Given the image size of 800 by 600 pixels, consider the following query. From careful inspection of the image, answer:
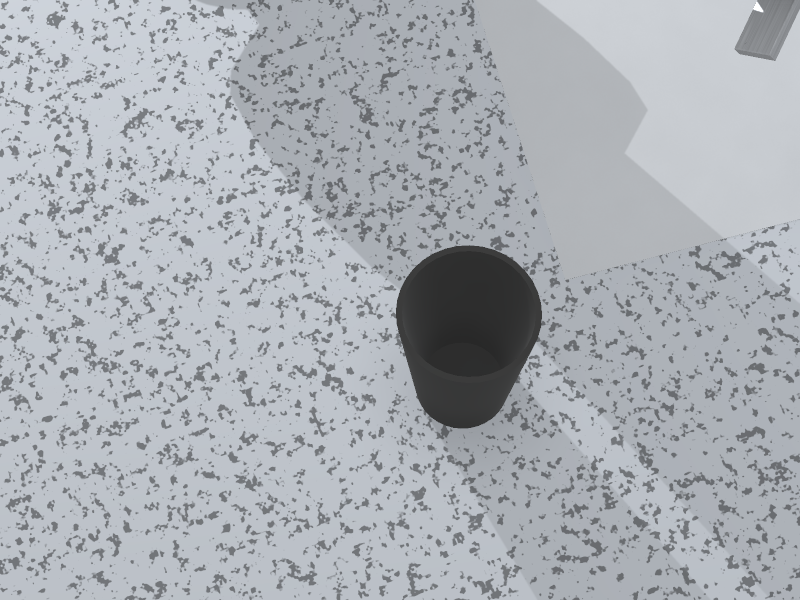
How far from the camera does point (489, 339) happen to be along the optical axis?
44.98 inches

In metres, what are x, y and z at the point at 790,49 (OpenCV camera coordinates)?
(0.215, -0.138, 1.221)

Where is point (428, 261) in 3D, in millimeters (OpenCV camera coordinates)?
(14, -18, 1061)

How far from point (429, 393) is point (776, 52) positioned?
24.1 centimetres

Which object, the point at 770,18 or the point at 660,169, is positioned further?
the point at 660,169

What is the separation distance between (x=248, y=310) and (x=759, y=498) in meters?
0.282

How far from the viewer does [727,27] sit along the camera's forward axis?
1.225 metres

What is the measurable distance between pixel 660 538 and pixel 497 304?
0.147m

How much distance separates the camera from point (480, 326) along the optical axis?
3.725 ft

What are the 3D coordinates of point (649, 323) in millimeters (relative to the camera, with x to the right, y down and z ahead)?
(131, 12, 1166)

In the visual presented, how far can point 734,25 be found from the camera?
1226 millimetres

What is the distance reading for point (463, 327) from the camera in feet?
3.741

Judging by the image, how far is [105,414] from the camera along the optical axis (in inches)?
45.16

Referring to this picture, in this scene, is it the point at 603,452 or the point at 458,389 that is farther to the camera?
the point at 603,452

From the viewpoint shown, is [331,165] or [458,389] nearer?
[458,389]

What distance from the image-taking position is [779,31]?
991mm

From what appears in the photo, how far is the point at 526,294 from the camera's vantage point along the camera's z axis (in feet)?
3.492

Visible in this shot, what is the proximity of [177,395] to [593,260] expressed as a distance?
0.231 meters

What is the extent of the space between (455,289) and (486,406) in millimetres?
60

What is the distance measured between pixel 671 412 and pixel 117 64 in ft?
1.169

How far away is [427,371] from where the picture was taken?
104.5cm
